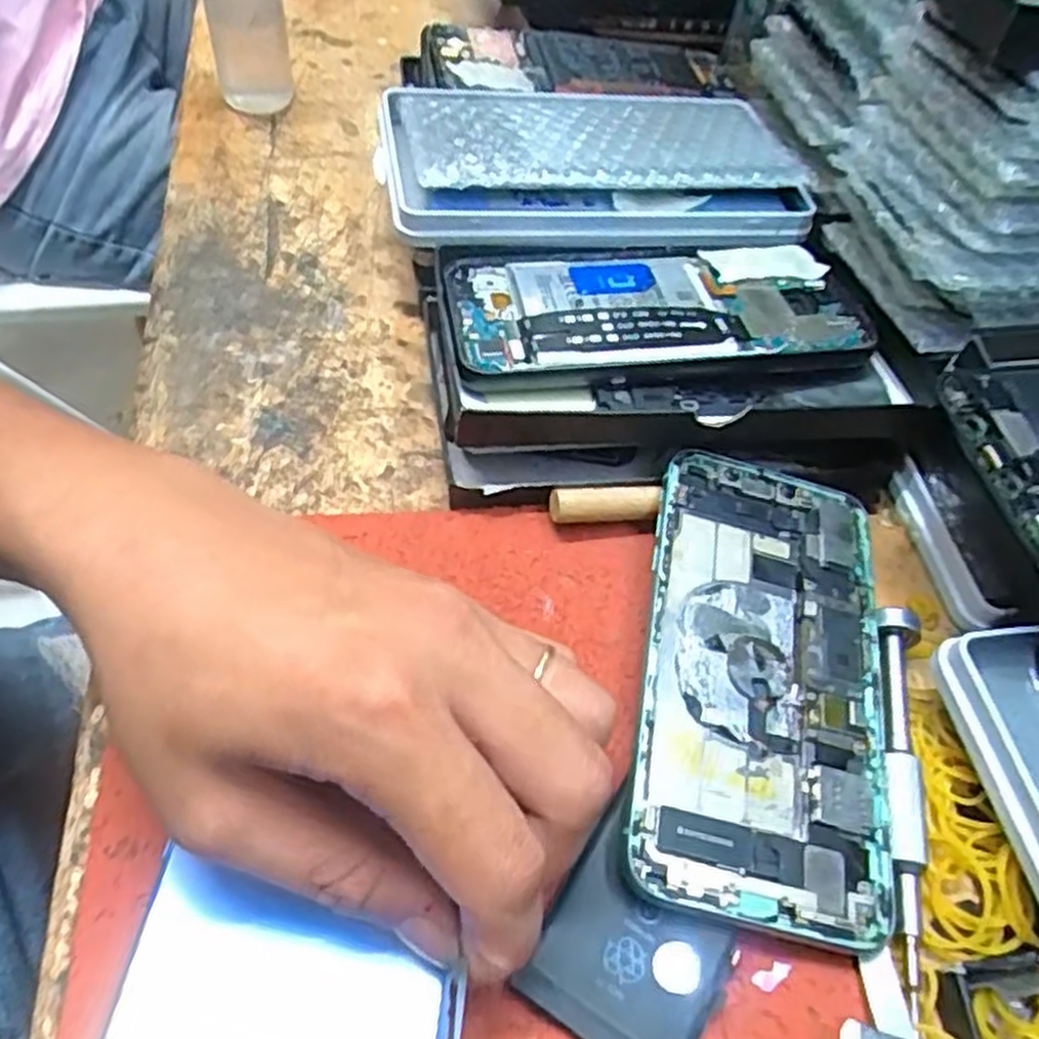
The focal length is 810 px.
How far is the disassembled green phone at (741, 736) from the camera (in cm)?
24.9
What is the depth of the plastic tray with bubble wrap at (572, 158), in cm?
35.1
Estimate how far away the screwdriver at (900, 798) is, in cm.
24.1
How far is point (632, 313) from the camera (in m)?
0.310
